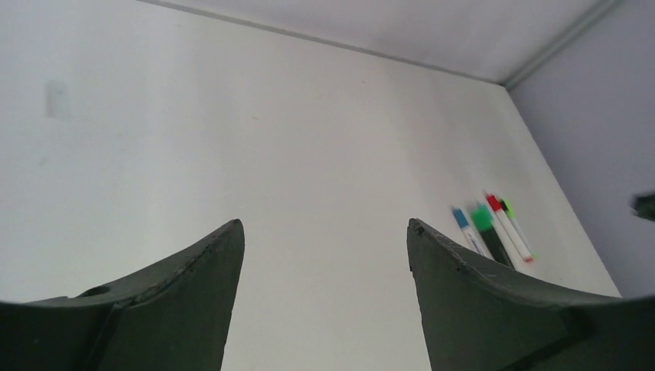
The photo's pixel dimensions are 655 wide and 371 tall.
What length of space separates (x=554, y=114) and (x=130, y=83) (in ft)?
2.767

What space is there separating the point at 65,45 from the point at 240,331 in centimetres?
36.3

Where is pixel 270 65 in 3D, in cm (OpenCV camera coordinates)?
(-8.6, -17.9, 48.9)

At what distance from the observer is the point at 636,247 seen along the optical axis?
641mm

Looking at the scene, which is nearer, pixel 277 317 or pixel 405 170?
pixel 277 317

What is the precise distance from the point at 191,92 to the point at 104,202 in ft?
0.555

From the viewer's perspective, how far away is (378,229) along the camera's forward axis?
0.436 m

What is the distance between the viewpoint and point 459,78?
28.55 inches

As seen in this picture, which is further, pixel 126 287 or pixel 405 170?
pixel 405 170

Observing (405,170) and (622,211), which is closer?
(405,170)

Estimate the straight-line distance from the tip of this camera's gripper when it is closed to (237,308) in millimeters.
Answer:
214

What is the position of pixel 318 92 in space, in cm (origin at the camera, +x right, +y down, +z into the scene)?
(-1.6, -14.4, 50.8)

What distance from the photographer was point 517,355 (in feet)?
0.206

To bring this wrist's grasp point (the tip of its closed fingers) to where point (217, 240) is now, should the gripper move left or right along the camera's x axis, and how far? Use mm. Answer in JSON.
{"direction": "left", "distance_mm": 37}

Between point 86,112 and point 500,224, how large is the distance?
59.5 centimetres

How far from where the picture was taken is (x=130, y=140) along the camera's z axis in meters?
0.348

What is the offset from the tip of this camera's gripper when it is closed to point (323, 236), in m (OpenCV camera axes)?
(-0.005, 0.042, 0.246)

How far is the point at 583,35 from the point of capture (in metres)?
0.708

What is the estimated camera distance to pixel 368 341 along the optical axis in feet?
1.178

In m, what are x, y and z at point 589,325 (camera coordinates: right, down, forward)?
(0.038, 0.020, 0.047)

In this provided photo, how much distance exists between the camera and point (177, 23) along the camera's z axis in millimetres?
448

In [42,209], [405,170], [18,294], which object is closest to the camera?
[18,294]

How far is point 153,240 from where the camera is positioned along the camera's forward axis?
313mm

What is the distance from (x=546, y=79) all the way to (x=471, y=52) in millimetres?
216

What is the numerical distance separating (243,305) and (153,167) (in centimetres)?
17.1

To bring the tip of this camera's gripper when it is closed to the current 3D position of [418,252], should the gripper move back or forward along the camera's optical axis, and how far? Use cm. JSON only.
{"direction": "back", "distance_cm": 2.0}

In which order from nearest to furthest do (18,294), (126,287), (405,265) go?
(126,287)
(18,294)
(405,265)
